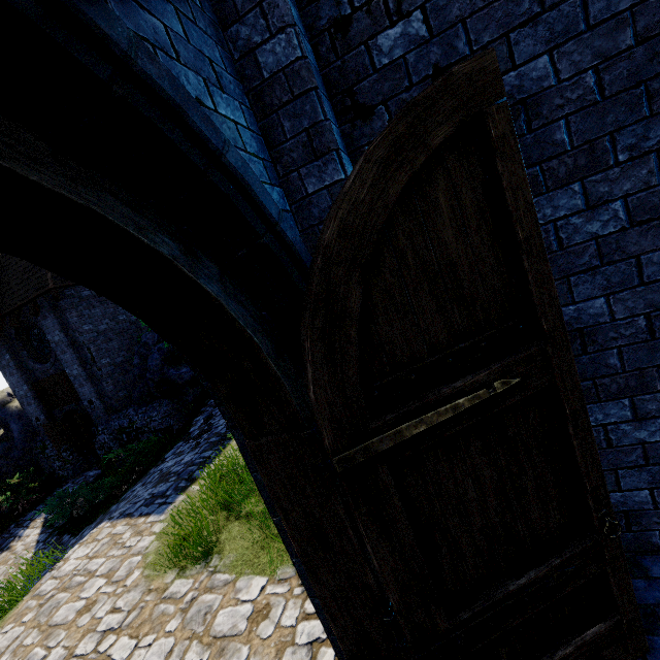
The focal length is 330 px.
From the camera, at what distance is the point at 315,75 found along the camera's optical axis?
2.07m

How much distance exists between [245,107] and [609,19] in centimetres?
209

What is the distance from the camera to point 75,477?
14.5 metres

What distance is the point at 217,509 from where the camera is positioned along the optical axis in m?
5.39

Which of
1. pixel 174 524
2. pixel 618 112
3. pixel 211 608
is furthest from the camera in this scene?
pixel 174 524

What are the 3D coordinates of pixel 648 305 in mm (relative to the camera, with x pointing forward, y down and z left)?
(2100, -154, -2024)

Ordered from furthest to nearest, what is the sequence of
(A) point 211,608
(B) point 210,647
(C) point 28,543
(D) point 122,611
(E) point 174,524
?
(C) point 28,543 → (E) point 174,524 → (D) point 122,611 → (A) point 211,608 → (B) point 210,647

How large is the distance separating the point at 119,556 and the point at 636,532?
6.50 meters

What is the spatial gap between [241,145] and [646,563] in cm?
408

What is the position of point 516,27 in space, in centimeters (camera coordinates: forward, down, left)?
(191, -175, -108)

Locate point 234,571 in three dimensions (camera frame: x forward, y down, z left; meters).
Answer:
(3.96, 2.90, 1.14)

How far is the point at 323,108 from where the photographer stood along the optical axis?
6.81ft

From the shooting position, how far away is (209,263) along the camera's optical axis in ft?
4.54

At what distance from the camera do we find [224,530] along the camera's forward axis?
4793 millimetres

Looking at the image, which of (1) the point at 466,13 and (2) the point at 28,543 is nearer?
(1) the point at 466,13

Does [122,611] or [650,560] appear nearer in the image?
[650,560]

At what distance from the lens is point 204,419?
1027cm

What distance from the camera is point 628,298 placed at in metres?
2.12

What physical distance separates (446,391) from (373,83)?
6.68 feet

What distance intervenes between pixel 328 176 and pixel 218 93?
2.48ft

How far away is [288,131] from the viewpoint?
215 cm

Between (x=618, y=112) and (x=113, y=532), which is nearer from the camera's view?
(x=618, y=112)

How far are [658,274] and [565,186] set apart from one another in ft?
2.60
